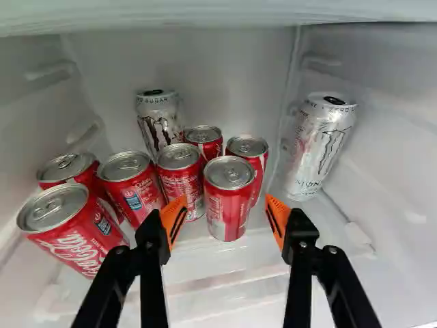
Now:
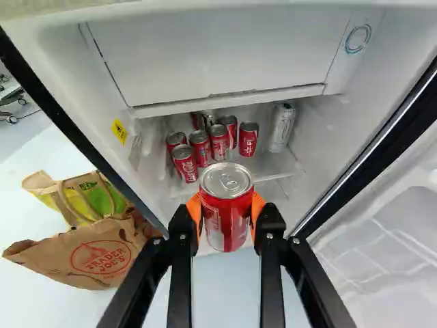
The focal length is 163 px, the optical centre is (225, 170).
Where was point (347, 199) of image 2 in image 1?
out of view
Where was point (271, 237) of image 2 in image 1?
on the gripper
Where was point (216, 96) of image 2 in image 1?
out of view
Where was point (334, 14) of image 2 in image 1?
out of view
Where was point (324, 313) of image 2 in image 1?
on the gripper
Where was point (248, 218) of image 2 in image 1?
moved
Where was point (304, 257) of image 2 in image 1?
on the gripper
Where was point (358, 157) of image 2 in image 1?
out of view
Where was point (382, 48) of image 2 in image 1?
out of view
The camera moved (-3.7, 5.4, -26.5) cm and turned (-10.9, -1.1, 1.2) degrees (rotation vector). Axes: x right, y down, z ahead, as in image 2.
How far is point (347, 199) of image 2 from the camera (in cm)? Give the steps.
Match in image 1: out of view, so can't triangulate
Depth ≈ 35.7 cm
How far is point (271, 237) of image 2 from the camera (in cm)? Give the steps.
Match in image 1: it moves with the camera, so can't triangulate
Depth ≈ 12.5 cm
